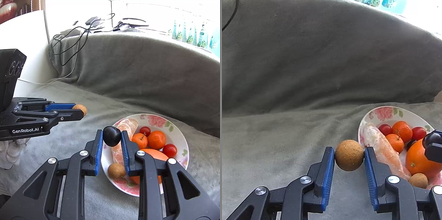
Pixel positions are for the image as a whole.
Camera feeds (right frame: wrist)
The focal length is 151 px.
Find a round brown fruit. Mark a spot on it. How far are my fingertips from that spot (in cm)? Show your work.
Where the fingertips would meet: at (349, 151), depth ~ 13.1 cm
Round brown fruit: at (349, 155), depth ~ 11.5 cm
Ahead = object depth - fingertip depth = 11.5 - 13.1 = -1.6 cm
Right of the fingertips ~ 0.0 cm
Down from the fingertips ~ -0.1 cm
Straight-line distance = sqrt(ahead**2 + right**2 + down**2) = sqrt((-1.6)**2 + 0.0**2 + (-0.1)**2) = 1.6 cm
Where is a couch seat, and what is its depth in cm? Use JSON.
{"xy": [242, 145], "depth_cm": 17.4}
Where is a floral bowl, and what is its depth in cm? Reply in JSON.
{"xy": [391, 113], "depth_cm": 28.7}
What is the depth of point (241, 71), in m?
0.19
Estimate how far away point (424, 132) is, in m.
0.25
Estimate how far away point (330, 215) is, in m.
0.15
